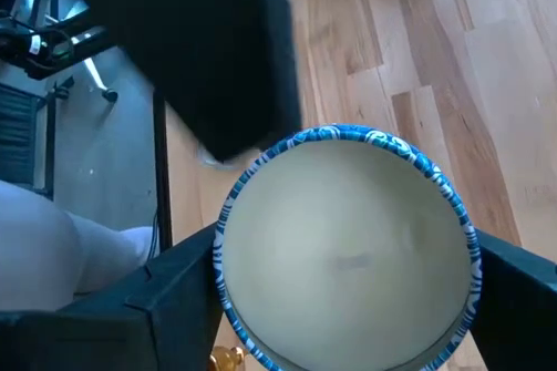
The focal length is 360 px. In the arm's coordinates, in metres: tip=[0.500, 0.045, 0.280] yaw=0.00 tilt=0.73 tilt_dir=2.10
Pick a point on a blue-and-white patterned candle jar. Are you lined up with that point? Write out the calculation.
Blue-and-white patterned candle jar: at (344, 261)
Where the gripper would land, going straight down: (345, 233)
Gap right in the image ≈ 0.007 m
Gap up in the image ≈ -0.008 m
Image right, in the arm's axes = (cos(yaw), sin(yaw)) = (cos(0.00), sin(0.00)) = (1.000, 0.000)
Image up, in the arm's axes = (-sin(yaw), cos(yaw)) = (0.000, 1.000)
Move = gap right × image right + gap up × image up = 0.007 × (1.000, 0.000) + (-0.008) × (0.000, 1.000) = (0.007, -0.008) m
Goal = tip + move = (0.500, 0.045) + (0.007, -0.008) = (0.507, 0.037) m
Distance to move = √(0.007² + (-0.008)²) = 0.011 m
Lined up (within 0.02 m)? 0.011 < 0.02, so yes
